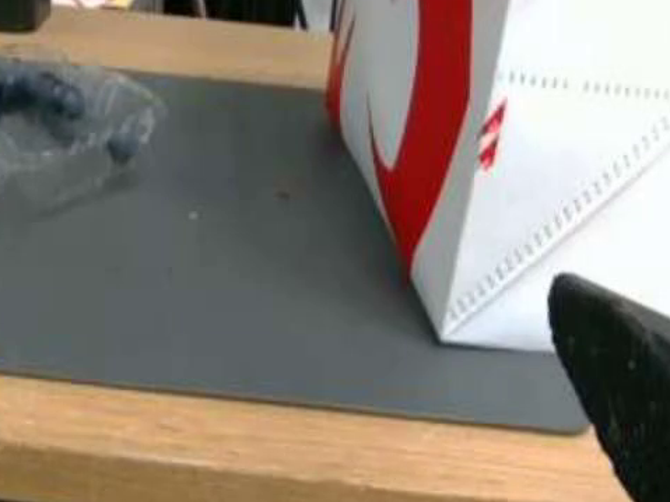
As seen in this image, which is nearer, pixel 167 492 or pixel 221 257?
pixel 167 492

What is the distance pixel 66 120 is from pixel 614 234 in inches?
12.90

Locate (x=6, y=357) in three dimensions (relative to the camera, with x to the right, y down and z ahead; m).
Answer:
(-0.134, 0.033, 0.259)

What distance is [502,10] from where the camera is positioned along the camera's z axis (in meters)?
0.27

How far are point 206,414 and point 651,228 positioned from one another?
0.634 feet

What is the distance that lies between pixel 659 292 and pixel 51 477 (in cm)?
25.8

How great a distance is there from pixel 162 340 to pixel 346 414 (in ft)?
0.27

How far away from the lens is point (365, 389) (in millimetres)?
283

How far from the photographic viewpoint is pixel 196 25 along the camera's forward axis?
0.81 metres

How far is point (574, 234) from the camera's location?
0.995 feet

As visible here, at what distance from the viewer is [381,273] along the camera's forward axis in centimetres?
37.0

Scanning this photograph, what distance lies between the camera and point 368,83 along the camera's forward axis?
0.40 m

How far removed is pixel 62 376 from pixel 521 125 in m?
0.20

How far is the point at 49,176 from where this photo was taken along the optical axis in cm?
37.9

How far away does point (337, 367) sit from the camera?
0.964 ft

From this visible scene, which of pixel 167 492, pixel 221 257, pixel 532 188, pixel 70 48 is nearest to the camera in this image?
pixel 167 492

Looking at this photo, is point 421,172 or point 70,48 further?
point 70,48

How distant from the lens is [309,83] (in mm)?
669

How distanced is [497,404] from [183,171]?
246mm

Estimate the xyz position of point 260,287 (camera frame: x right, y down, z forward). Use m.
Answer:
(-0.038, 0.014, 0.341)

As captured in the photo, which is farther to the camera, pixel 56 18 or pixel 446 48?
pixel 56 18

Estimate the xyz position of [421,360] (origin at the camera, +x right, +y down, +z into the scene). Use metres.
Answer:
(0.036, 0.036, 0.307)

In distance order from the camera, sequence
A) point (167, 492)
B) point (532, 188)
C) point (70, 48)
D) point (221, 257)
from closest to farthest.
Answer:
1. point (167, 492)
2. point (532, 188)
3. point (221, 257)
4. point (70, 48)
